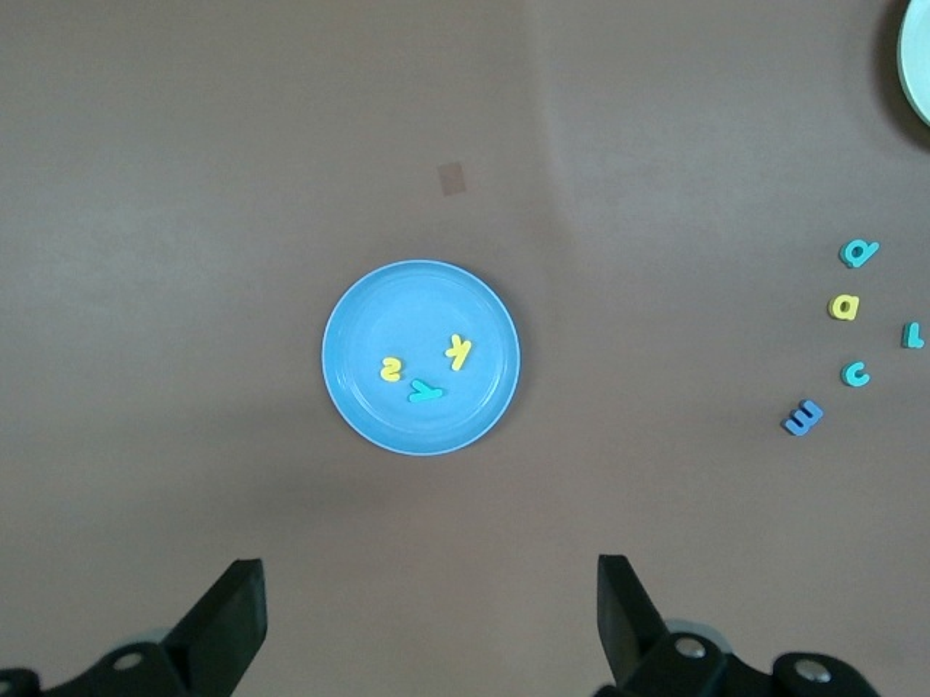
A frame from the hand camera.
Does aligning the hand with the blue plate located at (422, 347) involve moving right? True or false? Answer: False.
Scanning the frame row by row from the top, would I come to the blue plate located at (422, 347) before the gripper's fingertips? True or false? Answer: True.
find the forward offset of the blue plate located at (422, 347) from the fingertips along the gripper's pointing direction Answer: 418 millimetres.
